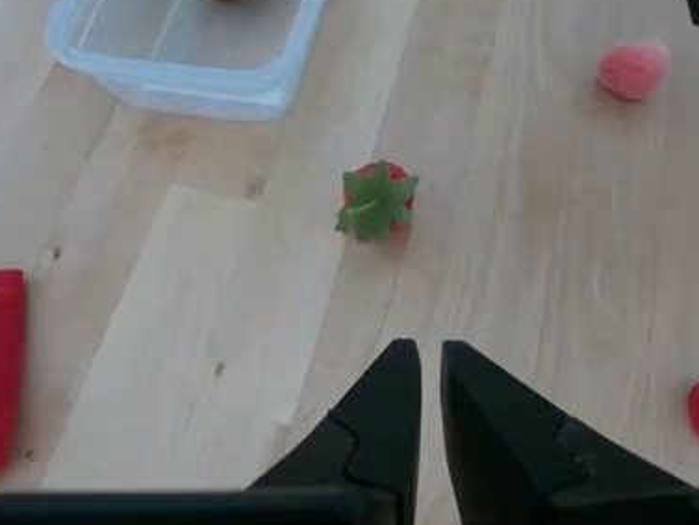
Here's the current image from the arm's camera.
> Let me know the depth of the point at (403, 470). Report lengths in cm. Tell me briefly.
The point at (403, 470) is at a depth of 6.2 centimeters.
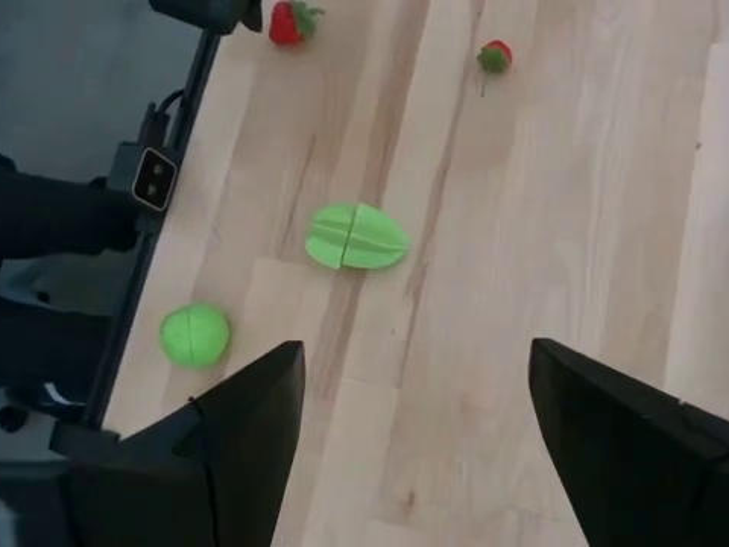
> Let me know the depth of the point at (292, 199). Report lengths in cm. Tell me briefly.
The point at (292, 199) is at a depth of 41.9 centimeters.
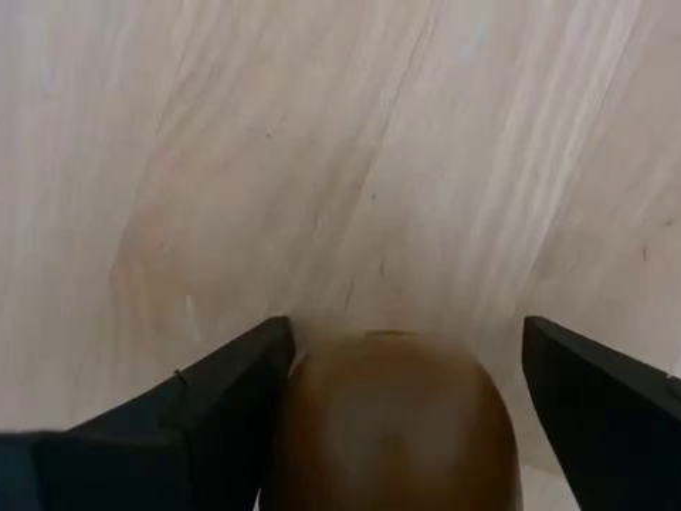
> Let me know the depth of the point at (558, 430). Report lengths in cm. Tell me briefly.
The point at (558, 430) is at a depth of 8.7 centimeters.
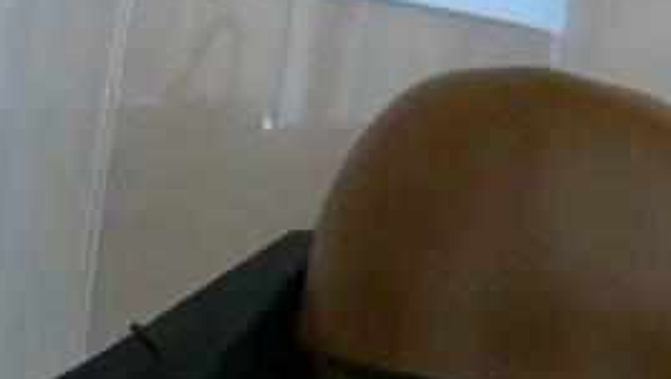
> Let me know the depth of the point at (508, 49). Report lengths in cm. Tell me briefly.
The point at (508, 49) is at a depth of 15.4 centimeters.
